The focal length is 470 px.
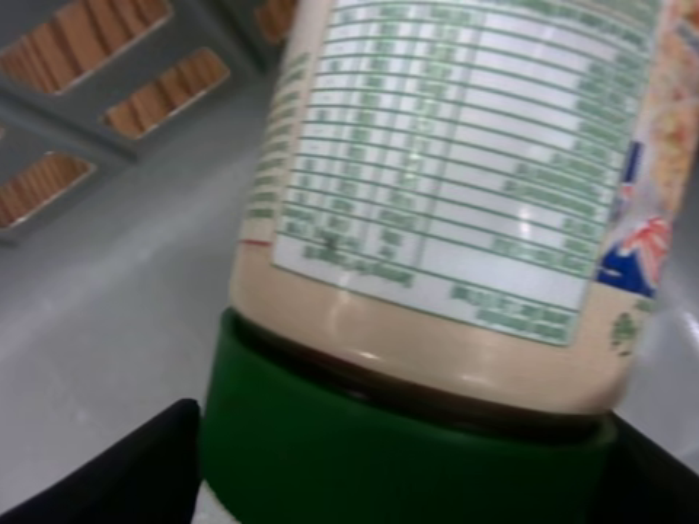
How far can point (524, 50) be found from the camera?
51 mm

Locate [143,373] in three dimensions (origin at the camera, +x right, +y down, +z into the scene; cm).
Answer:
(-5.5, 3.0, 12.9)

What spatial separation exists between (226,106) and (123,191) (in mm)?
34

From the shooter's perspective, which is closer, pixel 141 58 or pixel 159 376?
pixel 141 58

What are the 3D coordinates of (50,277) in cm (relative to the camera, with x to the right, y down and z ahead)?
(-8.0, 0.4, 12.9)

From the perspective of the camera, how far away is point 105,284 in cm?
12.9

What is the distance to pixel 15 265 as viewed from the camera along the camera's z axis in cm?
12.7

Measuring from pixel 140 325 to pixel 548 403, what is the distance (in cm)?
10.8

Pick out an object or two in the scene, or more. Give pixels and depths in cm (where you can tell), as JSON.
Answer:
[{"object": "grey basket", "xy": [77, 88], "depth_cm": 8.7}, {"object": "green cap", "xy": [399, 435], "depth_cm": 5.4}, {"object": "bottle", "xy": [457, 173]}]

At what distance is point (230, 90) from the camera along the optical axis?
11.2 centimetres

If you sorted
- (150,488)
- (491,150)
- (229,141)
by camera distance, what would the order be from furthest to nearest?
(229,141) → (150,488) → (491,150)

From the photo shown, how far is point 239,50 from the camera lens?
0.329 feet

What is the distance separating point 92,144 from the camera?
103 millimetres

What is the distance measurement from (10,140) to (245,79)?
0.157 feet

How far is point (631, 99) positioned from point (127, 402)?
13.3 cm

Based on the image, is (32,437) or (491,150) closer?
(491,150)

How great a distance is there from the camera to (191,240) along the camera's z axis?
0.125 meters

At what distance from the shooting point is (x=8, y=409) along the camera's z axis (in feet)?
0.440
